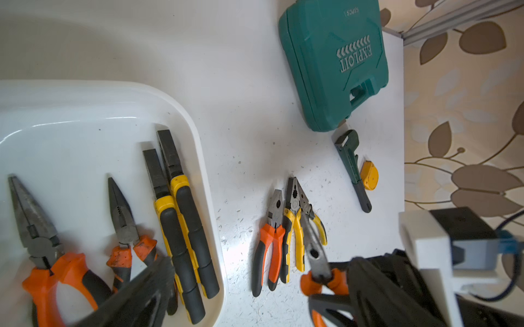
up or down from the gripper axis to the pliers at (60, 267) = Down.
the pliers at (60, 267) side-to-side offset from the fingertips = Left 171 mm.
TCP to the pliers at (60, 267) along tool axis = 39 mm.
